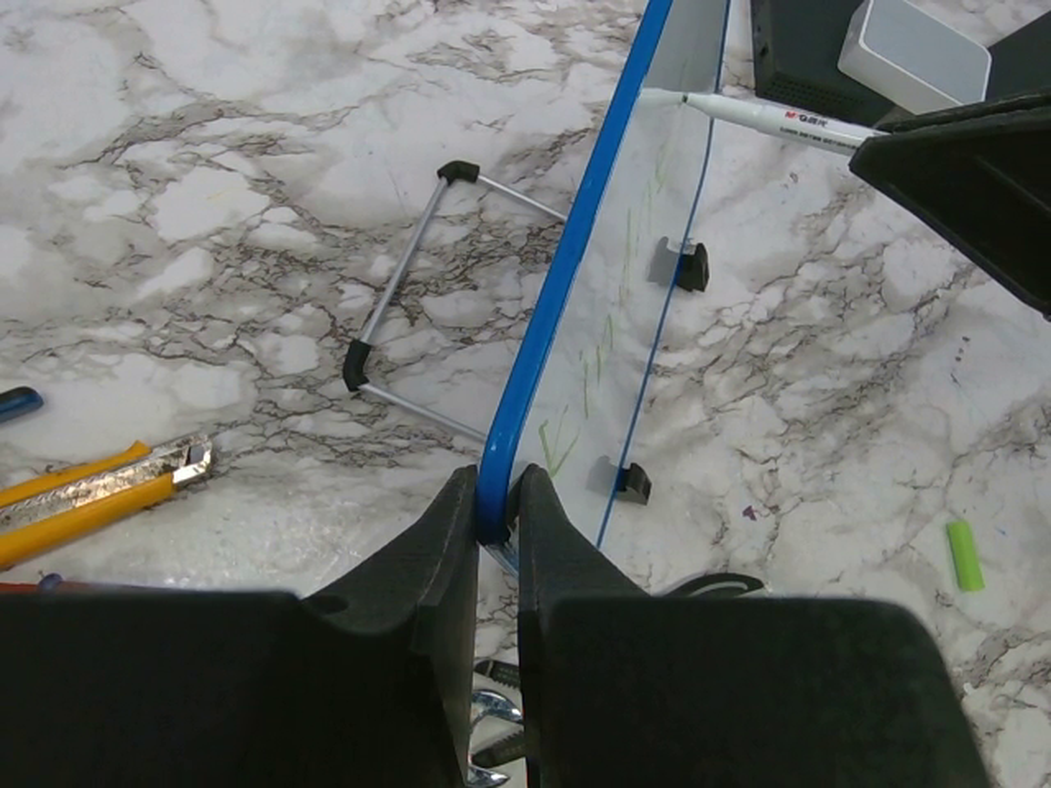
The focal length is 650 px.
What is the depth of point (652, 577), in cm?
34.6
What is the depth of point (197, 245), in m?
0.335
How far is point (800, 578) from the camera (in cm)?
36.7
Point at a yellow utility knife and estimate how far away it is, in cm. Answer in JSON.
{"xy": [53, 509], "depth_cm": 27.6}
